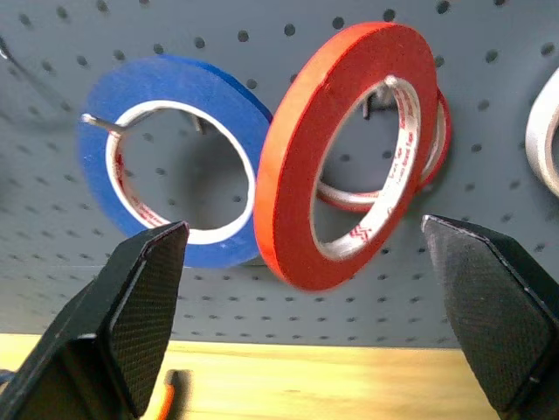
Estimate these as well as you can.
Report the depth value at the blue roll at (175, 157). Round it. Reply in plain English.
Somewhere near 21 cm.

What is the distance between the camera and the spot at pixel (401, 184)? Round it. Reply in plain English.
The depth is 18 cm.

Which would the camera see as farther away: the spot at pixel (232, 140) or the spot at pixel (310, 387)? Reply in plain English.
the spot at pixel (310, 387)

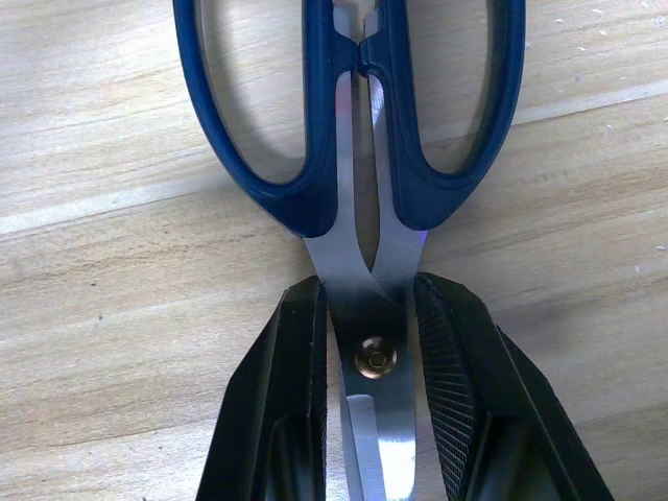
Report the depth value at the pivot at (374, 358). Round it. Reply in plain English.
Somewhere near 10 cm.

What is the distance between the camera and the spot at pixel (32, 295)? Round it. Reply in plain English.
The depth is 11 cm.

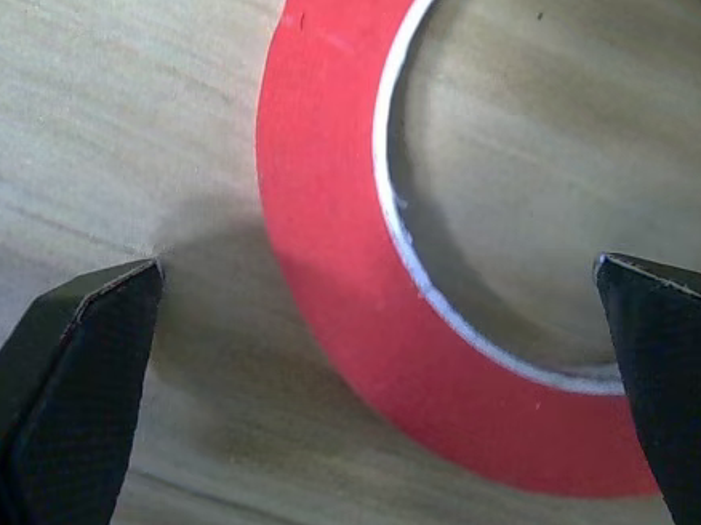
Report the depth value at the spot at pixel (159, 338). Round it. Reply in plain English.
Somewhere near 10 cm.

What is the distance between the camera and the red tape at (344, 338)? Round it. Reply in plain English.
The depth is 10 cm.

